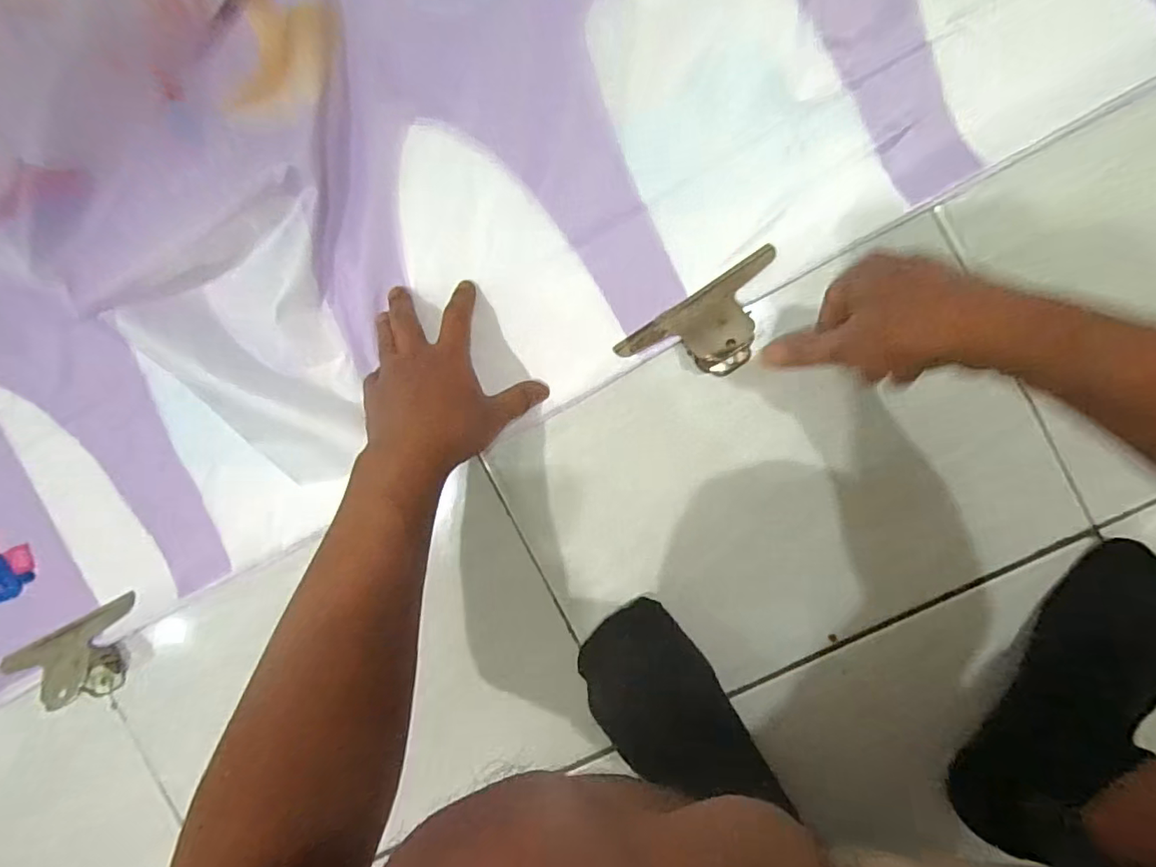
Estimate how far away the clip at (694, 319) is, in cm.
40.7
